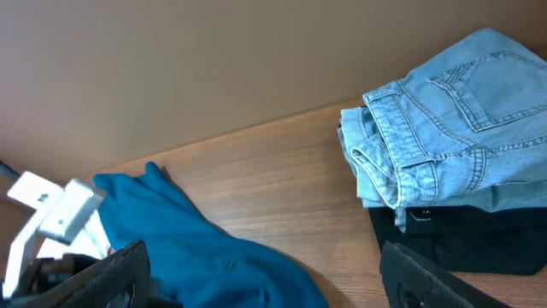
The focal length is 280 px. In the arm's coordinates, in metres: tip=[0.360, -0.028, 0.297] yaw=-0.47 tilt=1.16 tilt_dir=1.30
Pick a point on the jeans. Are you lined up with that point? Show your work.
Jeans: at (453, 121)
Where the gripper would land if lowered straight down: below the image
Offset right in the image ~ 0.149 m
Offset up in the image ~ 0.226 m
Image right, in the arm's axes = (cos(yaw), sin(yaw)) = (cos(-0.47), sin(-0.47)) = (0.892, -0.453)
Image up, in the arm's axes = (-sin(yaw), cos(yaw)) = (0.453, 0.892)
Move = offset right * image right + offset up * image up = 0.149 * (0.892, -0.453) + 0.226 * (0.453, 0.892) = (0.235, 0.134) m
Target = tip + move = (0.360, -0.028) + (0.235, 0.134) = (0.595, 0.106) m
Length of the move = sqrt(0.235**2 + 0.134**2) = 0.271 m
Lined up (within 0.02 m)? 0.271 >= 0.02, so no
